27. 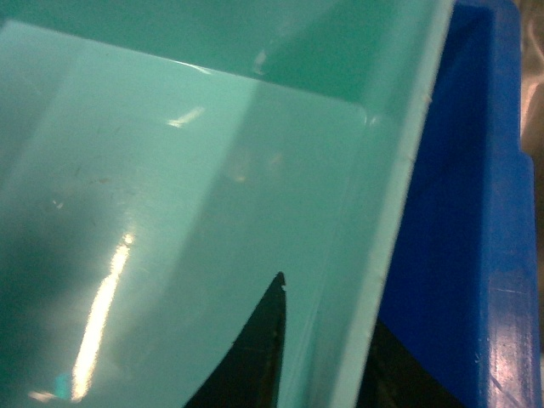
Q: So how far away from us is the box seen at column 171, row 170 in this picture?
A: 177 mm
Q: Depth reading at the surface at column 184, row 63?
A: 193 mm
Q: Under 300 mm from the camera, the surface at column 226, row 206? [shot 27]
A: Yes
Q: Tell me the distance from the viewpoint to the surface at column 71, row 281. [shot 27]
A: 165 mm
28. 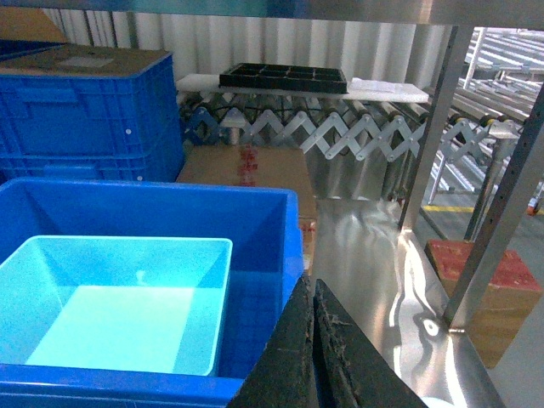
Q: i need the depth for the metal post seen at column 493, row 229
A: 628 mm
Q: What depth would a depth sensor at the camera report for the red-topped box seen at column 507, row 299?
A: 997 mm
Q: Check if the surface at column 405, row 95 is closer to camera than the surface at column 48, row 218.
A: No
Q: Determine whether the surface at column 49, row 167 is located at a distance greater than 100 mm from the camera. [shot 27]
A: Yes
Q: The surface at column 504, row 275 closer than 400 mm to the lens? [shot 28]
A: No
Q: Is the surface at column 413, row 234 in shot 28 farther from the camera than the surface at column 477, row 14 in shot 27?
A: Yes
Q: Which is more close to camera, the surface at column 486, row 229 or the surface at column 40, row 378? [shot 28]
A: The surface at column 40, row 378
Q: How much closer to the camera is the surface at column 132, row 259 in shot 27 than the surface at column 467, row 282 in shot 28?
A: 537 mm
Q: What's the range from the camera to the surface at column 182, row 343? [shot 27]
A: 156 mm
